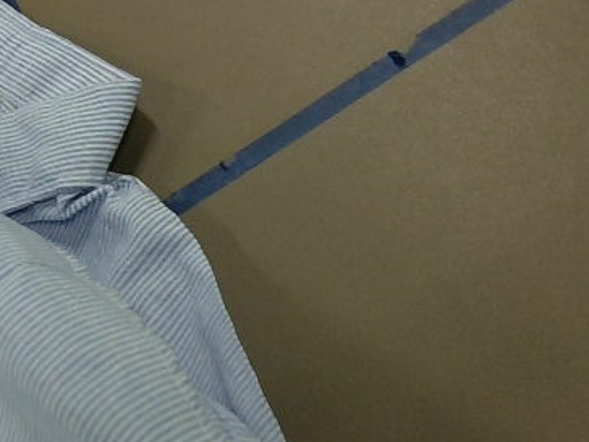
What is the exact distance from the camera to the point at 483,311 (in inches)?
9.09

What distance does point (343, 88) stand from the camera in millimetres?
280

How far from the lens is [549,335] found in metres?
0.222

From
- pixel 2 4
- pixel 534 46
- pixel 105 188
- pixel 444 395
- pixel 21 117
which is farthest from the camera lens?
pixel 2 4

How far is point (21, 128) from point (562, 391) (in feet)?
0.771

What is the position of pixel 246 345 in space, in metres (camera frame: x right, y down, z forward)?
(-0.016, 0.042, 0.251)

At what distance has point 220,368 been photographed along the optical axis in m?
0.245

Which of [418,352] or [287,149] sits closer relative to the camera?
[418,352]

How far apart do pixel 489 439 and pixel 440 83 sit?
0.123 metres

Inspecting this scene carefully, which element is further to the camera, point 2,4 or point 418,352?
point 2,4

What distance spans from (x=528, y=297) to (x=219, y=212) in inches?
4.39

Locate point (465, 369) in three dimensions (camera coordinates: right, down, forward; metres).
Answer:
(0.051, 0.044, 0.225)

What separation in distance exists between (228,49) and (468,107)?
102 millimetres

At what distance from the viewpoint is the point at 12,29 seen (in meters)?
0.346

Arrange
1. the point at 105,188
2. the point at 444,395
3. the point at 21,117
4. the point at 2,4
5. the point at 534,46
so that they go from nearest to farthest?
the point at 444,395, the point at 534,46, the point at 105,188, the point at 21,117, the point at 2,4

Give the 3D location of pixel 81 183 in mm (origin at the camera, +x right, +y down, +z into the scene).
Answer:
(-84, -15, 292)

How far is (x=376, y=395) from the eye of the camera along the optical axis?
23.1 centimetres

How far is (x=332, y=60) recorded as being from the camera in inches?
11.29

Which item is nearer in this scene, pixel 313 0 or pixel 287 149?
pixel 287 149

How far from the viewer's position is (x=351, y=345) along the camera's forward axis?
0.786 feet

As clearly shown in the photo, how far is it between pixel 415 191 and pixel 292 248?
46 millimetres

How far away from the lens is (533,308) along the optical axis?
8.92 inches

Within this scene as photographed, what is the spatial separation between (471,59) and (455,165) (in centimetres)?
4.2
